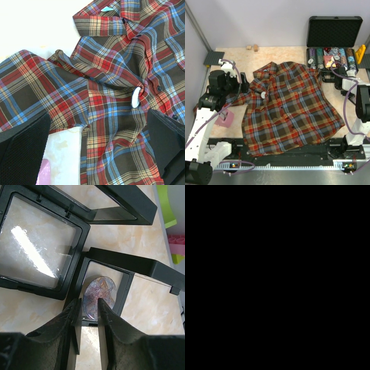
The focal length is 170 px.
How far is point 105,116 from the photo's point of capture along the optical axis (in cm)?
36.0

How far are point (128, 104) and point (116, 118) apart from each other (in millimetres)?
42

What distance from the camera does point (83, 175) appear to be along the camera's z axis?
343 mm

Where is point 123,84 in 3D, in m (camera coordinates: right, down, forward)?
(0.060, -0.015, 0.320)

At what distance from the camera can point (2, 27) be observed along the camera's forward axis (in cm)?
37.8

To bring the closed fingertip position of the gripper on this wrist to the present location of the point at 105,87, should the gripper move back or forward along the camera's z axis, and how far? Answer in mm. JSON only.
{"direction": "forward", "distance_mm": 187}

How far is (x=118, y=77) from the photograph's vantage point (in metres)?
0.329

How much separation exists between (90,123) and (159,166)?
0.233m

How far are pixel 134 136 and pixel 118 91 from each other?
0.094 metres

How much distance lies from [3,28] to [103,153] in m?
0.349

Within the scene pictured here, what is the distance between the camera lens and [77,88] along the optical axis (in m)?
0.348

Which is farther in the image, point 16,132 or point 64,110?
point 64,110

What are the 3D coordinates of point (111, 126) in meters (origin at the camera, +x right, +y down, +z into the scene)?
(0.043, 0.075, 0.365)

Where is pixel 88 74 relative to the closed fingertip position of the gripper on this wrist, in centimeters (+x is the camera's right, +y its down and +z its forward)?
(-1.5, -5.4, 18.4)

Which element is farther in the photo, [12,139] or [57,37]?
[57,37]

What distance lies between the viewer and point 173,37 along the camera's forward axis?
406 mm

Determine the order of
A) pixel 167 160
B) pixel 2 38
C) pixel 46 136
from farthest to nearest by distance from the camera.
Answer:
pixel 2 38 → pixel 46 136 → pixel 167 160

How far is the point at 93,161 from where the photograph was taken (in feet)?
1.151

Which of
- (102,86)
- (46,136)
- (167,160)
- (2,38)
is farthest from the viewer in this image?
(2,38)

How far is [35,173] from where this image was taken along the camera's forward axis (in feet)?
0.375

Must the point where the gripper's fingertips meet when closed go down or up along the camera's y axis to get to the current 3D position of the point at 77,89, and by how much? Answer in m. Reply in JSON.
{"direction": "up", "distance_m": 0.026}

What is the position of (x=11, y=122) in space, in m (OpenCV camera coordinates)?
(-0.165, 0.060, 0.347)

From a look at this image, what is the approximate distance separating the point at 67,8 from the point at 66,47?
0.099m

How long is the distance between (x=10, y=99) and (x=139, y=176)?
1.034ft

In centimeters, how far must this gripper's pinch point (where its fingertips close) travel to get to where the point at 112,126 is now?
22.6

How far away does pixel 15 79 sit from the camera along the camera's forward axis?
362mm

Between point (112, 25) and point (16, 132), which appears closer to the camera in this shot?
point (16, 132)
